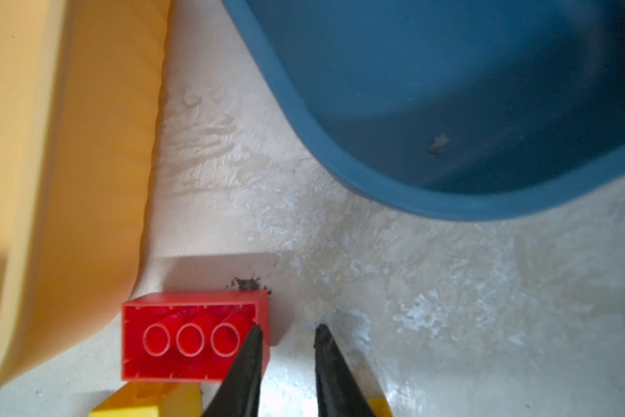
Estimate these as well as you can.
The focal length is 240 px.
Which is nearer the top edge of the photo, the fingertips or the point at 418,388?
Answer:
the fingertips
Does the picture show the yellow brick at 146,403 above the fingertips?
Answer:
no
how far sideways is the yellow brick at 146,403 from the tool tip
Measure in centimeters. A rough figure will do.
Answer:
left: 6 cm
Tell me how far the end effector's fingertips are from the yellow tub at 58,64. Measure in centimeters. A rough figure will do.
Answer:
12 cm
